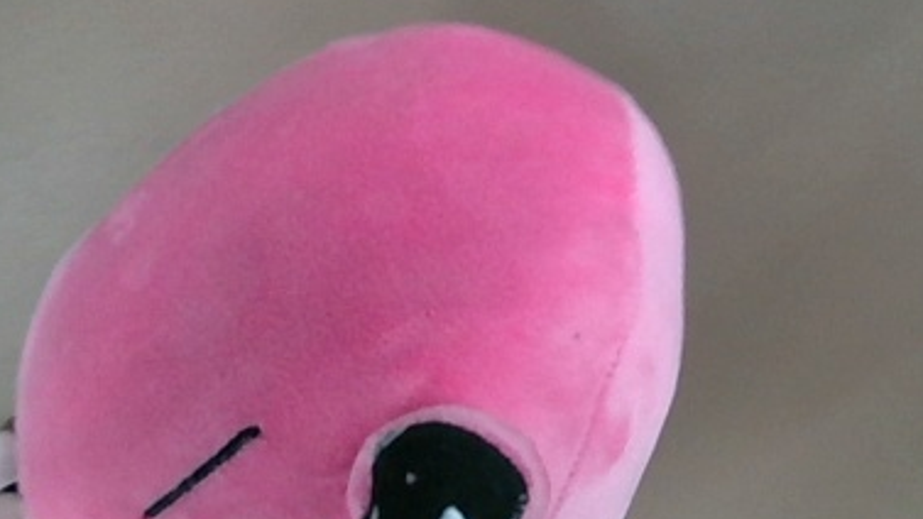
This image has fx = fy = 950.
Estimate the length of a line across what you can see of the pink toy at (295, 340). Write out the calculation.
Real size ≈ 13.5 cm
Edge pixels: (92, 233), (622, 513)
Apparent size = √((622 - 92)² + (513 - 233)²) = 599 px
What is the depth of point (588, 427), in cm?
18.7
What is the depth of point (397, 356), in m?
0.180
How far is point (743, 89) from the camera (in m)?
0.445
